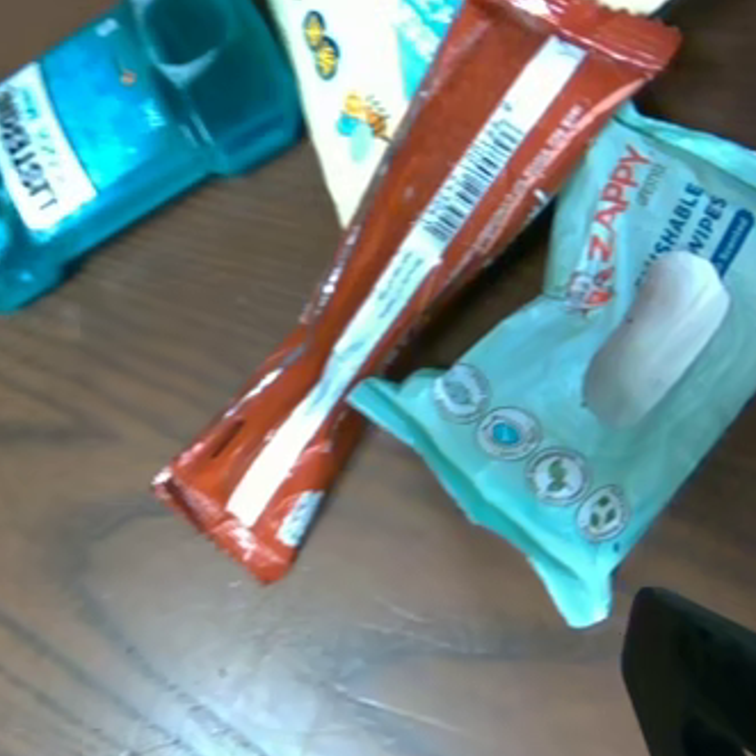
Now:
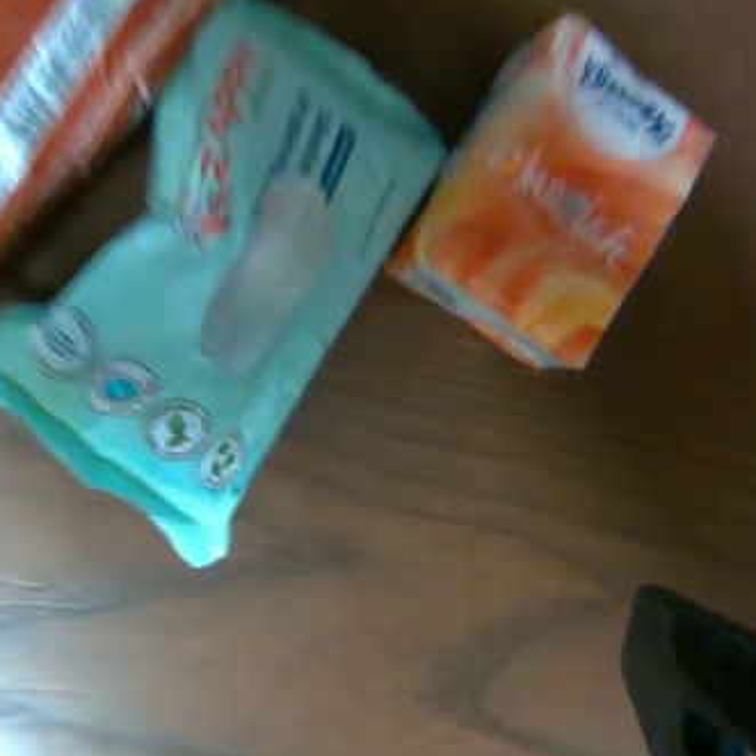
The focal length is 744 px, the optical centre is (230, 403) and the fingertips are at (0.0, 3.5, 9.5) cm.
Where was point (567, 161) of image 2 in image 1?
out of view
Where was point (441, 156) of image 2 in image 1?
out of view
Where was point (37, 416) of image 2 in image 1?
[433, 455]
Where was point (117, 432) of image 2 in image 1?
[502, 474]
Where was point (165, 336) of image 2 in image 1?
[549, 390]
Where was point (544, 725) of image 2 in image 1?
out of view
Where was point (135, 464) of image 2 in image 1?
[516, 507]
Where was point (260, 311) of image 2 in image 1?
[643, 373]
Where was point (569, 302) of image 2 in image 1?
out of view
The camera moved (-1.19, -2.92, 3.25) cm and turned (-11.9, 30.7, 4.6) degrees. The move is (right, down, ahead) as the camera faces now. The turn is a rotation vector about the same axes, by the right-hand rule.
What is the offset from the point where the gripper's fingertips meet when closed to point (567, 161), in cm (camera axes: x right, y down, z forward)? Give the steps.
Same point in image 1: out of view, so can't triangulate
Estimated depth ~ 17.8 cm
Right of the camera = (x - centre x) * depth / focal length = (567 - 230) * 17.8 / 744 = 8.1 cm
Down from the camera = (y - centre y) * depth / focal length = (161 - 403) * 17.8 / 744 = -5.8 cm
Offset = (right, down, depth) - fingertips = (8.1, -5.8, 17.8) - (0.0, 3.5, 9.5) = (8.1, -9.3, 8.3) cm
Would the fingertips close on that exact spot? no
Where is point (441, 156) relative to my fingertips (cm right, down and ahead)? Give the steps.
Same point in image 1: out of view, so can't triangulate
Estimated depth ~ 18.9 cm
Right of the camera = (x - centre x) * depth / focal length = (441 - 230) * 18.9 / 744 = 5.4 cm
Down from the camera = (y - centre y) * depth / focal length = (156 - 403) * 18.9 / 744 = -6.3 cm
Offset = (right, down, depth) - fingertips = (5.4, -6.3, 18.9) - (0.0, 3.5, 9.5) = (5.4, -9.8, 9.4) cm
Would the fingertips close on that exact spot? no
